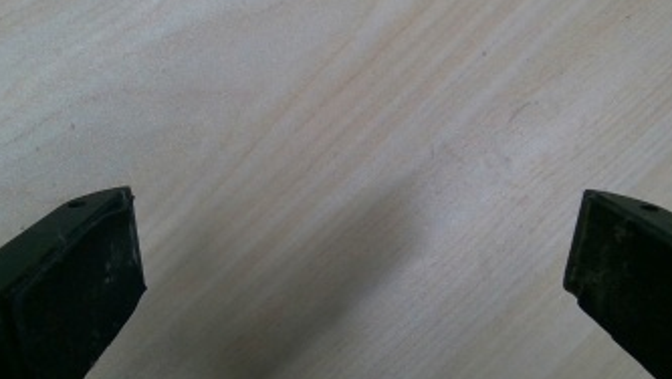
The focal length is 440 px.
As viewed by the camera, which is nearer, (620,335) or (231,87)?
(620,335)

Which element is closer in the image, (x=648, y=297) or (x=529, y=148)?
(x=648, y=297)

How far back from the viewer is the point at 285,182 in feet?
0.40

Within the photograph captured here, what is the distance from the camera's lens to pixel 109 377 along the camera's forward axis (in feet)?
0.36

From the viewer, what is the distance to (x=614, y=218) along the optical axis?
0.08 metres

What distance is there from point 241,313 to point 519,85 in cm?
11.0

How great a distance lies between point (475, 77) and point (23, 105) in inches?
4.98

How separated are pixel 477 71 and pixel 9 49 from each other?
0.13 metres

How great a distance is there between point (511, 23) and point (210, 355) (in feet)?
0.44

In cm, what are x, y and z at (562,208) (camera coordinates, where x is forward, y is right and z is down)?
(14.4, 7.4, 0.6)

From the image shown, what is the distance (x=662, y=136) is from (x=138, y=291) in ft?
0.56

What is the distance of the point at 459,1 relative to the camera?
13.7 centimetres

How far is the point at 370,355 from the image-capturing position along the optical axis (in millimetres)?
128

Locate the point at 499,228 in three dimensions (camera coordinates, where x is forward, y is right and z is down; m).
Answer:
(0.139, 0.051, 0.012)

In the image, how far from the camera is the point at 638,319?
7.7 centimetres

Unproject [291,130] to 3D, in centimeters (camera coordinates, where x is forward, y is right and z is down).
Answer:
(12.4, -1.3, -1.7)

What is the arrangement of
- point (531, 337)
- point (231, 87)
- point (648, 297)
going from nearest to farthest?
point (648, 297)
point (231, 87)
point (531, 337)

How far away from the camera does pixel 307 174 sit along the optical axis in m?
0.12

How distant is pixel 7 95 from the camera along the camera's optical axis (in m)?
0.11

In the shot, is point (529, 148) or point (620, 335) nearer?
point (620, 335)

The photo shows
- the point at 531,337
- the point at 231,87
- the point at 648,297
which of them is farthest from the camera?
the point at 531,337

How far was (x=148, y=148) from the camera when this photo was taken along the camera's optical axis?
4.50 inches

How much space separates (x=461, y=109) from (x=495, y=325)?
0.224ft
